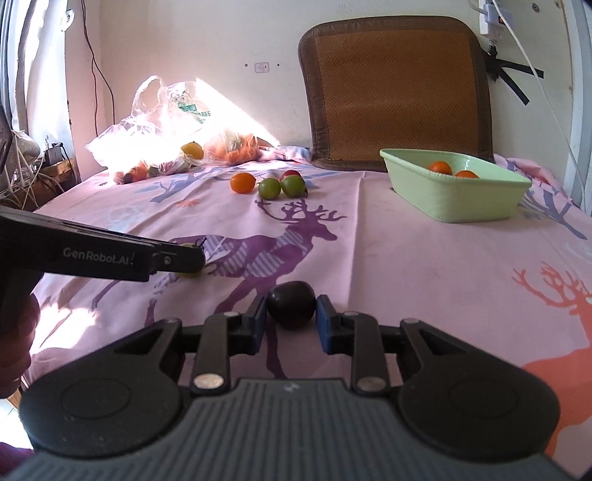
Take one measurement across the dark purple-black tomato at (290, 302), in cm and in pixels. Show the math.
Real span ≈ 2.6 cm
Endpoints: (287, 282), (295, 329)
Span in the image = sqrt((295 - 287)^2 + (329 - 282)^2) = 48 px
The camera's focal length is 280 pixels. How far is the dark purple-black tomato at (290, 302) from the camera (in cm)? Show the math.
Depth = focal length * real span / span in the image = 280 * 2.6 / 48 = 15.2 cm
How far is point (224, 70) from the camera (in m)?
0.55
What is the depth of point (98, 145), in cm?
45.2
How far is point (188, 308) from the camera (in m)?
0.17
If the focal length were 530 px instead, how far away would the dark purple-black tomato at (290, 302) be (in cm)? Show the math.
Depth = focal length * real span / span in the image = 530 * 2.6 / 48 = 28.7 cm
